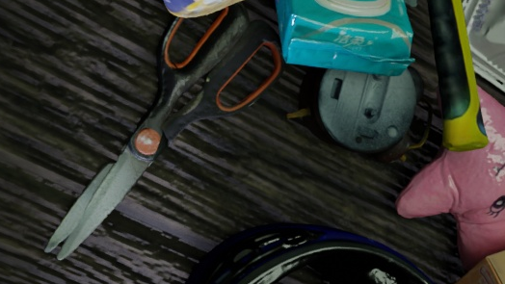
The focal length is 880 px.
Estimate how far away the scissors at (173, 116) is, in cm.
64.2
